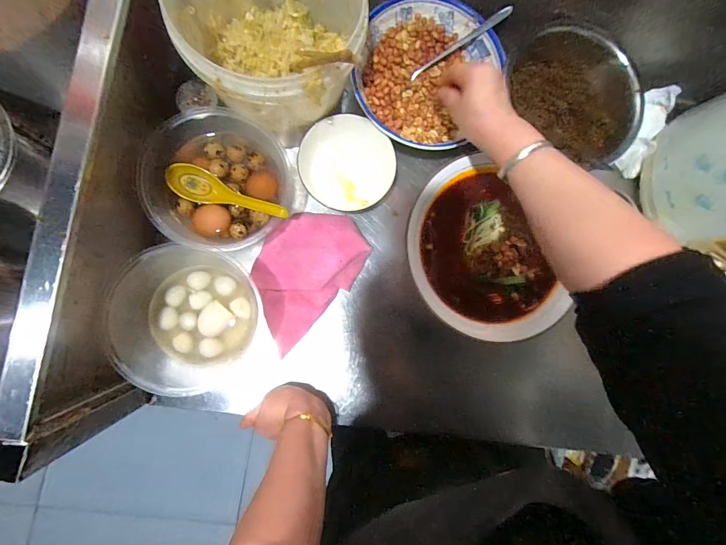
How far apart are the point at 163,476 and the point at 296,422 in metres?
1.21

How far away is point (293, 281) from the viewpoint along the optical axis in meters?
0.48

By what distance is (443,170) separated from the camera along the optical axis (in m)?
0.44

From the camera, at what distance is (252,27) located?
451 millimetres

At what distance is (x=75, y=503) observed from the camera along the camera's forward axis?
1.08 m

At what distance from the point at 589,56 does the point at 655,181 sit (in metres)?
0.21

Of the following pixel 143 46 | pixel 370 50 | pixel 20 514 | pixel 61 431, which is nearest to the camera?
pixel 61 431

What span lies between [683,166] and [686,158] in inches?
0.45

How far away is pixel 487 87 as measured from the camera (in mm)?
361

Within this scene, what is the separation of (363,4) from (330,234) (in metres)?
0.26

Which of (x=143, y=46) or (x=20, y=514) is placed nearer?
(x=143, y=46)

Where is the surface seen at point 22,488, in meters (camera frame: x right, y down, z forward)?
(-1.050, 0.666, 1.057)

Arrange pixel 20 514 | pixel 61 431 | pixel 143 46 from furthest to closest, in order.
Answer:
pixel 20 514 > pixel 143 46 > pixel 61 431

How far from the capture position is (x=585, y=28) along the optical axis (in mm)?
476

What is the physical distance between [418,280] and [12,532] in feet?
4.85

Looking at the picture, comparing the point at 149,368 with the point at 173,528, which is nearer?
the point at 149,368

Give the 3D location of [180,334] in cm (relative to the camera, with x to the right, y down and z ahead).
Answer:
(-23.9, 8.2, 45.0)

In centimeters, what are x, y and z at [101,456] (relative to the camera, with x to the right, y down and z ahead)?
(-84.7, 59.5, 110.9)

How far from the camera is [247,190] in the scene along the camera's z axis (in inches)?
17.82

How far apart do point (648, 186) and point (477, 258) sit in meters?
0.33

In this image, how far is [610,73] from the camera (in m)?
0.49

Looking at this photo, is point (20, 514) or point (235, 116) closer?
point (235, 116)

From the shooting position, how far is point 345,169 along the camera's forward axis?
496 millimetres
